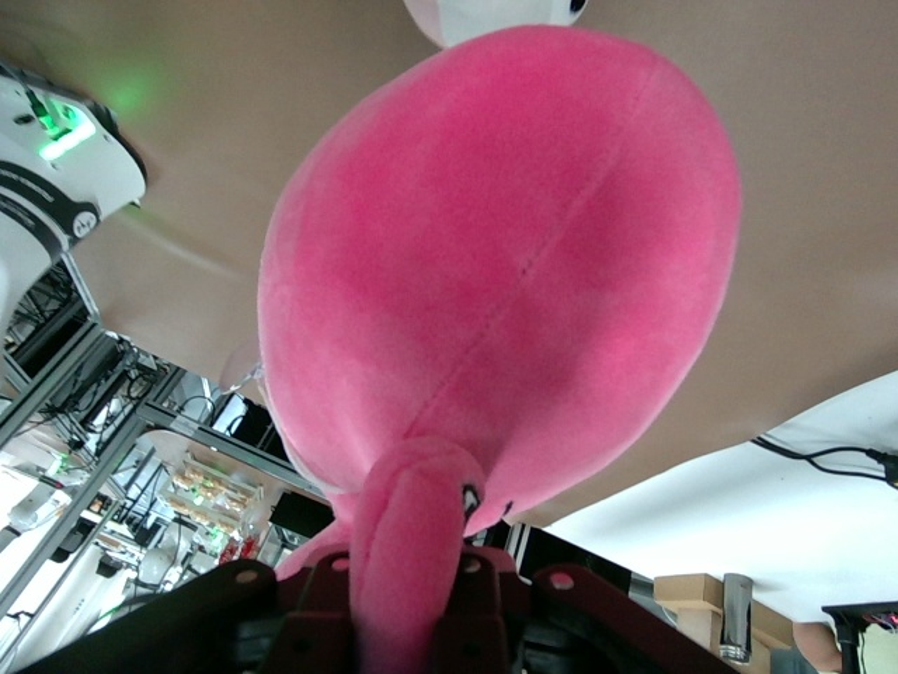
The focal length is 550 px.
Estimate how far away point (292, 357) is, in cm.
14.3
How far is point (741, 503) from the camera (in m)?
0.97
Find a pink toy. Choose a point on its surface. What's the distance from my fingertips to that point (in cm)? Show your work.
Where the fingertips would meet: pixel (419, 548), depth: about 16.4 cm
Pink toy: pixel (497, 260), depth: about 13.5 cm
Ahead = object depth - fingertip depth = 13.5 - 16.4 = -2.9 cm
Right of the fingertips: about 2.1 cm
Down from the fingertips: about -8.3 cm
Total distance = sqrt(ahead^2 + right^2 + down^2) = sqrt((-2.9)^2 + 2.1^2 + (-8.3)^2) = 9.0 cm
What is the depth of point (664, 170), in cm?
14.3
